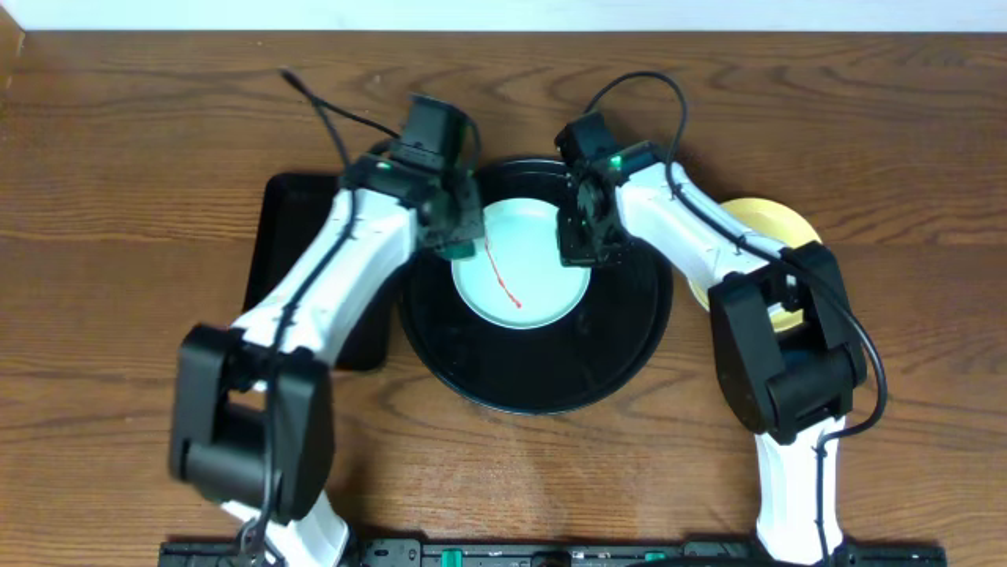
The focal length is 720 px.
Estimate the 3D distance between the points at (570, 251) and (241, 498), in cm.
49.0
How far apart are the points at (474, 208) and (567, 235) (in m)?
0.14
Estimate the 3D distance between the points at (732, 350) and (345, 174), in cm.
35.0
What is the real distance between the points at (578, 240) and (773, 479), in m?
0.36
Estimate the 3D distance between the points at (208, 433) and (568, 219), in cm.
51.5
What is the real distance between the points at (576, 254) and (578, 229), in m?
0.03
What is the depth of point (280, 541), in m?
0.57
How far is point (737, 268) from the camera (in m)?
0.54
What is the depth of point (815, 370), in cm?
52.8
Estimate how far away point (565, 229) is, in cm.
86.1
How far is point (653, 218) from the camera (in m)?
0.63
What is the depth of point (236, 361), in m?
0.48
